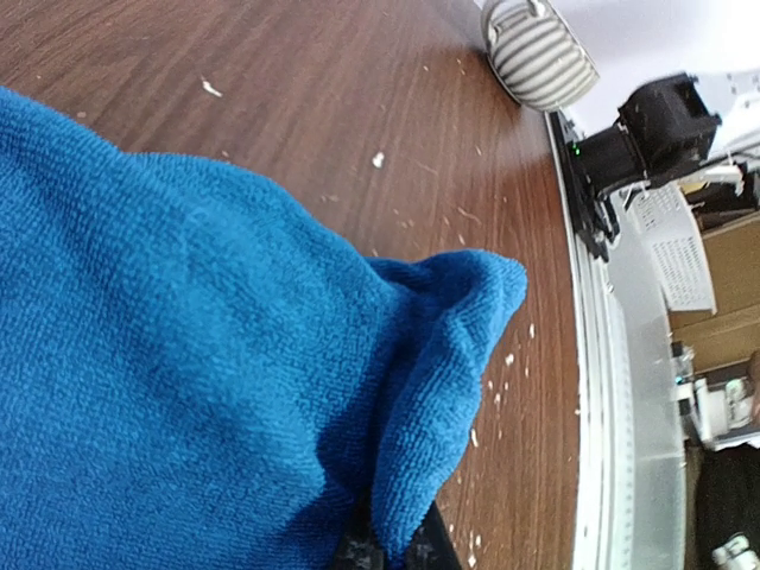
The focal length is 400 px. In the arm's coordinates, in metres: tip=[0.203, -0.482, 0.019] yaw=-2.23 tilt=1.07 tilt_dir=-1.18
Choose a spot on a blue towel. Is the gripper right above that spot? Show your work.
Blue towel: at (220, 374)
Where the gripper would land: (365, 501)
Offset right in the picture ≈ -0.050 m
Offset up in the picture ≈ 0.024 m
Picture right, in the arm's axes = (cos(yaw), sin(yaw)) = (cos(-2.23), sin(-2.23)) = (-0.612, -0.790)
Picture up, in the arm's axes = (-sin(yaw), cos(yaw)) = (0.790, -0.612)
Move = offset right · picture right + offset up · picture up = -0.050 · (-0.612, -0.790) + 0.024 · (0.790, -0.612) = (0.050, 0.025) m
New position = tip + move = (0.203, -0.482) + (0.050, 0.025) = (0.253, -0.457) m
Length of the move = √(0.050² + 0.025²) = 0.056 m
Lined up (within 0.02 m)? 0.056 ≥ 0.02, so no
